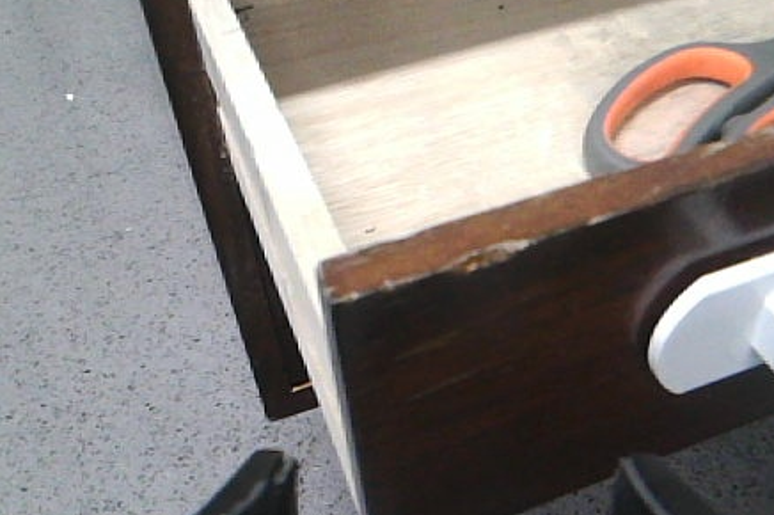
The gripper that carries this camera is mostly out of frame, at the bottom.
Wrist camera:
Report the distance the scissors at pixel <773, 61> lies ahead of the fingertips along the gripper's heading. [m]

about 0.190 metres

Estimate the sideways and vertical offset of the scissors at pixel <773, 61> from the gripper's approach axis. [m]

0.106 metres to the right, then 0.034 metres up

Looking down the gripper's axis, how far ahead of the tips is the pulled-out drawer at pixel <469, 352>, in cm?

about 2.8 centimetres

